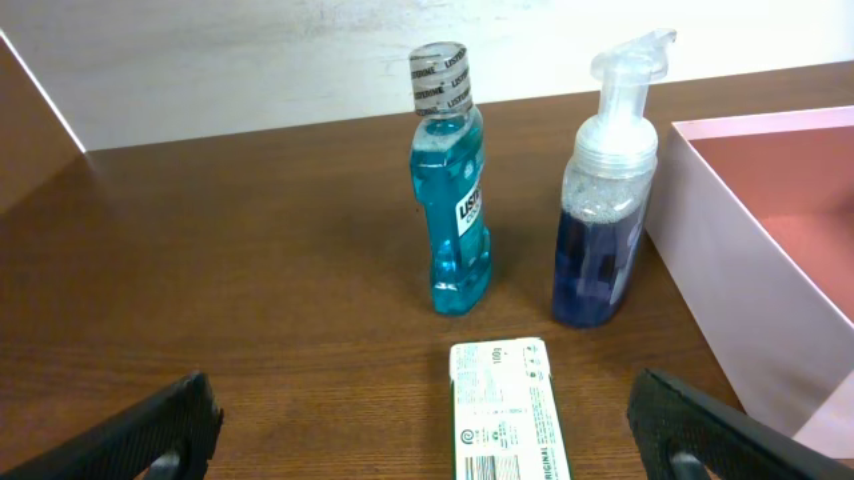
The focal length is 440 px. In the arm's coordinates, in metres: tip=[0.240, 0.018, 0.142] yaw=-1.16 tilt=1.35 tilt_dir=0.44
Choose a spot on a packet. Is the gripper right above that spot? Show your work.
Packet: pixel (505, 410)
Spot straight below the gripper: below the picture
Offset right in the picture ≈ 0.026 m
Offset up in the picture ≈ 0.073 m
Picture right, in the arm's axes = (cos(yaw), sin(yaw)) = (cos(-1.16), sin(-1.16)) = (0.399, -0.917)
Picture up, in the arm's axes = (-sin(yaw), cos(yaw)) = (0.917, 0.399)
Move = offset right · picture right + offset up · picture up = 0.026 · (0.399, -0.917) + 0.073 · (0.917, 0.399) = (0.077, 0.005) m
Goal = tip + move = (0.240, 0.018) + (0.077, 0.005) = (0.317, 0.023) m
Distance to move = √(0.077² + 0.005²) = 0.077 m
Lined up (within 0.02 m)? 0.077 ≥ 0.02, so no
